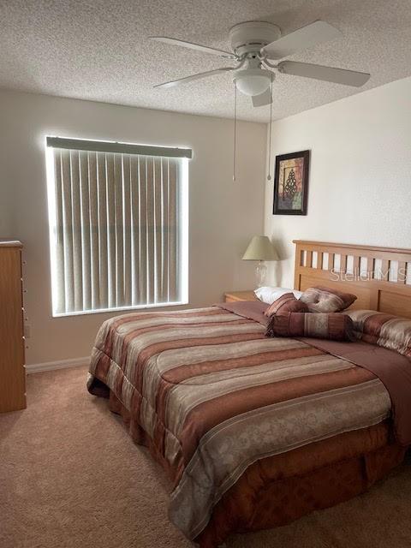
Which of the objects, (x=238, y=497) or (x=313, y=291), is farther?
(x=313, y=291)

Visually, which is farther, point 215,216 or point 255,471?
point 215,216

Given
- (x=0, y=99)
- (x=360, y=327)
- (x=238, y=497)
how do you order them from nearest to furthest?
(x=238, y=497), (x=360, y=327), (x=0, y=99)

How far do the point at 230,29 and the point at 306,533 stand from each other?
8.31 feet

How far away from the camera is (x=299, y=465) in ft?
5.85

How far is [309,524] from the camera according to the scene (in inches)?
75.3

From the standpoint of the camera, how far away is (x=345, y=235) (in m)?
3.57

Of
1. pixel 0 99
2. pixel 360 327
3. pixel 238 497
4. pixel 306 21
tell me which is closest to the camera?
pixel 238 497

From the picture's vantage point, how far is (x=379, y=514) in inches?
78.5

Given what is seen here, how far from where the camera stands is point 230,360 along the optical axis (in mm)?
2314

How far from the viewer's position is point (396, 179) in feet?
10.1

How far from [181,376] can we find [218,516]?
673 millimetres

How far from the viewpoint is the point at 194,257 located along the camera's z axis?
432cm

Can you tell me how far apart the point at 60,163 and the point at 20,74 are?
84 cm

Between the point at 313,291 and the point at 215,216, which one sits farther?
the point at 215,216

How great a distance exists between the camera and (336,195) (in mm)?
3633

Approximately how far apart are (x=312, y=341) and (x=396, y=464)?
811 millimetres

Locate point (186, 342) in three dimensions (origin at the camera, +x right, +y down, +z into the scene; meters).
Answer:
(-0.12, 0.43, 2.57)

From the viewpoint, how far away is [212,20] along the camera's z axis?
2133 millimetres

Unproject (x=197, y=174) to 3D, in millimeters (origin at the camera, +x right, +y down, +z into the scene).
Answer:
(-83, -1017, 4215)

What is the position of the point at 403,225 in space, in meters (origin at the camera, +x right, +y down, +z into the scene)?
(1.46, -0.36, 3.04)

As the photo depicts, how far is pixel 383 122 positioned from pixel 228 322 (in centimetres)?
193

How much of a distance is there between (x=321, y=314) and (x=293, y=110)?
2.16 meters
